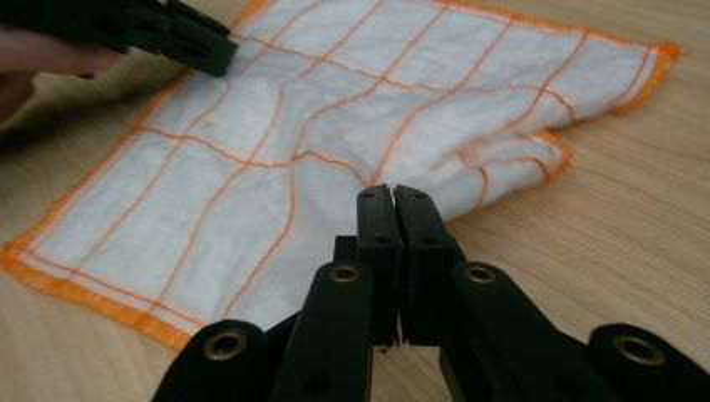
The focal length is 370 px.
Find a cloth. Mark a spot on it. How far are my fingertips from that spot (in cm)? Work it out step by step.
Where the fingertips would meet: at (383, 222), depth ≈ 11.2 cm
Cloth: at (253, 168), depth ≈ 18.5 cm
Ahead = object depth - fingertip depth = 18.5 - 11.2 = 7.3 cm
Right of the fingertips ≈ -6.0 cm
Down from the fingertips ≈ -2.3 cm
Distance = √(ahead² + right² + down²) = √(7.3² + (-6.0)² + (-2.3)²) = 9.7 cm
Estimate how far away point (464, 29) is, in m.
0.235
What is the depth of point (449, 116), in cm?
18.4
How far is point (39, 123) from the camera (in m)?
0.224
